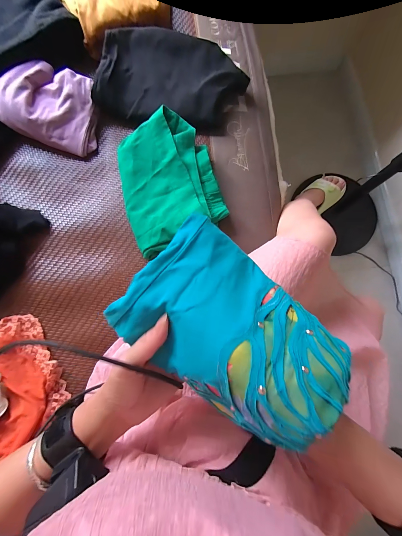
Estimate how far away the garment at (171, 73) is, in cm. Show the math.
Opposite edges: (93, 80), (250, 80)
Real size ~ 32.4 cm
Size in the image = 250 - 93 = 157 px
Focal length ~ 240 px
Distance from the camera = focal length * real size / size in the image = 240 * 32.4 / 157 = 49.5 cm
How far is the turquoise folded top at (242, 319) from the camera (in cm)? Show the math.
Opposite edges: (147, 262), (331, 431)
Real size ~ 22.1 cm
Size in the image = sqrt((331 - 147)**2 + (431 - 262)**2) = 250 px
Distance from the camera = focal length * real size / size in the image = 240 * 22.1 / 250 = 21.2 cm
